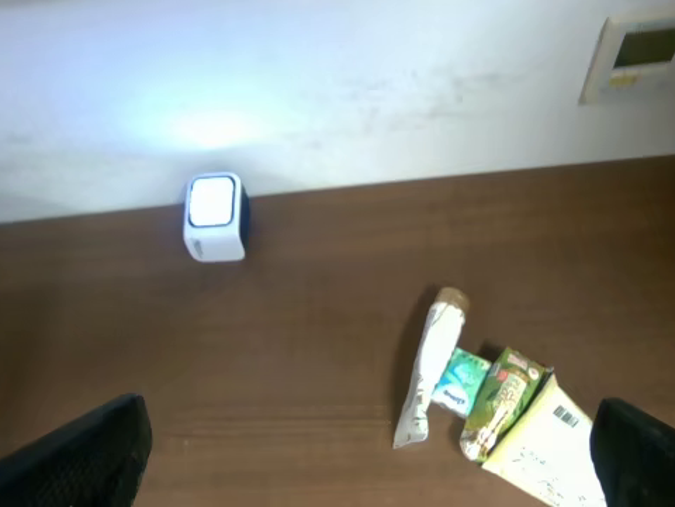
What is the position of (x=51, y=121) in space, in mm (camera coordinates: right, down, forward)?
(-431, -199, 715)

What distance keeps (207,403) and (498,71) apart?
0.613m

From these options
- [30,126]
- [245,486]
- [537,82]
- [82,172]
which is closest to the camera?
[245,486]

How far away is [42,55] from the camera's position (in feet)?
2.063

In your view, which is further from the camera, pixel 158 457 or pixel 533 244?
pixel 533 244

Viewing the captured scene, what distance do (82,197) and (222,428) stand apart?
51.4 cm

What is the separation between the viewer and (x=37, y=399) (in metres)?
0.667

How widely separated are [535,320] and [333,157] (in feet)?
1.342

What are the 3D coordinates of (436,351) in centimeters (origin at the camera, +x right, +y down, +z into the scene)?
(12.5, 12.3, 56.7)

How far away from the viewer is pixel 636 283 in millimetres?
631

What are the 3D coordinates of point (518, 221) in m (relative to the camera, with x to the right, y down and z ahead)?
(0.295, -0.052, 0.725)

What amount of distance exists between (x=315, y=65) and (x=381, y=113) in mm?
126

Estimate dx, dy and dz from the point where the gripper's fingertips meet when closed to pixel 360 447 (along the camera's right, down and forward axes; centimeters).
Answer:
(2.3, 20.3, 46.6)

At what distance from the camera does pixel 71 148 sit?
2.487ft

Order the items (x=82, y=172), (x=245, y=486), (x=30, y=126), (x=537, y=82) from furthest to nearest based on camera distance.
(x=82, y=172) > (x=30, y=126) > (x=537, y=82) > (x=245, y=486)

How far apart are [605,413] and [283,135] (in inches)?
27.35

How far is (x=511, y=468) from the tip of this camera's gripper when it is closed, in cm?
47.7

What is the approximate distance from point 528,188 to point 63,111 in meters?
0.743

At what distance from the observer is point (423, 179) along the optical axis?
31.89 inches

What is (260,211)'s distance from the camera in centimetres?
81.8

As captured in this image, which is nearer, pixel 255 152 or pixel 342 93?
pixel 342 93

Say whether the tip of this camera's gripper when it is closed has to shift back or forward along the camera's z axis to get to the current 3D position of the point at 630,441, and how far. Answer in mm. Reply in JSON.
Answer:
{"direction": "back", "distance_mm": 17}

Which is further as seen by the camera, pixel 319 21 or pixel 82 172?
pixel 82 172

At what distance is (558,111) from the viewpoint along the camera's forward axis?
68.9 centimetres

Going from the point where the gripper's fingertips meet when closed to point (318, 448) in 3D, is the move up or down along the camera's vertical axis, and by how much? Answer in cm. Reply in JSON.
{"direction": "down", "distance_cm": 20.7}

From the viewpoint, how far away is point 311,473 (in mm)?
551

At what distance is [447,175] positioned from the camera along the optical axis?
80.5 centimetres
